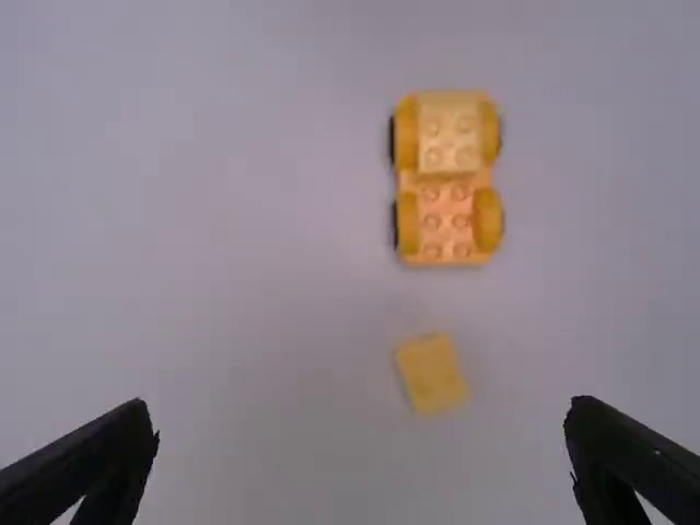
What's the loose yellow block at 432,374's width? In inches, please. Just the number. 1.3
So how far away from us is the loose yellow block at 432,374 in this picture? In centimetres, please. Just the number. 24.2
